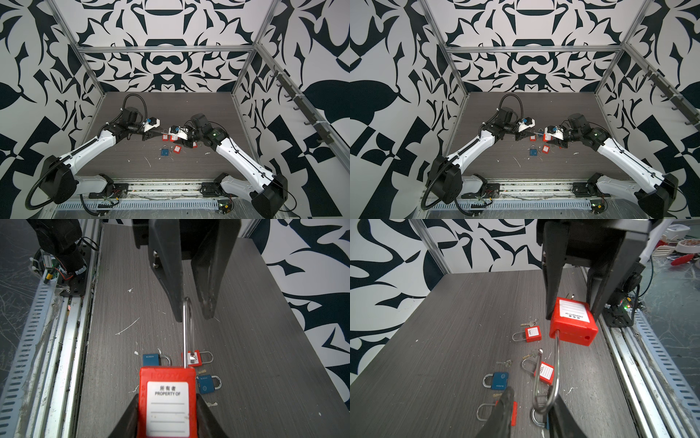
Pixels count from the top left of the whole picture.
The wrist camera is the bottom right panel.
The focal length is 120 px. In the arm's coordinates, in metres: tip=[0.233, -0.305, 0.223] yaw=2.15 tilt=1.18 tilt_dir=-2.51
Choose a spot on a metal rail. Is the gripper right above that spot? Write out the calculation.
Metal rail: pixel (624, 361)
Spot straight below the gripper: (541, 420)
Offset right in the picture ≈ 0.220 m
Offset up in the picture ≈ 0.110 m
Picture right, in the arm's axes = (cos(yaw), sin(yaw)) = (cos(2.15), sin(2.15)) = (-0.547, 0.837)
Picture up, in the arm's axes = (-sin(yaw), cos(yaw)) = (-0.837, -0.547)
Move = offset right * picture right + offset up * picture up = 0.220 * (-0.547, 0.837) + 0.110 * (-0.837, -0.547) = (-0.212, 0.124) m
New position = tip + move = (0.233, -0.305) + (-0.212, 0.124) = (0.021, -0.181) m
Distance to move = sqrt((-0.212)^2 + 0.124^2) = 0.246 m
Lined up (within 0.02 m)? 0.246 >= 0.02, so no
